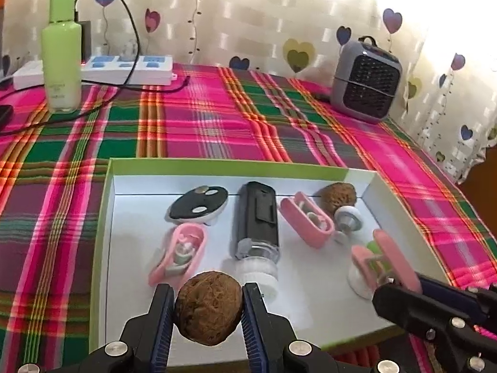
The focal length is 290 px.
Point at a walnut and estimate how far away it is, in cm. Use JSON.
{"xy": [207, 305], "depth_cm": 10.4}
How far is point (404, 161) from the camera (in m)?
0.36
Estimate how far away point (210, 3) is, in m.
0.43
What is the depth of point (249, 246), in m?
0.18
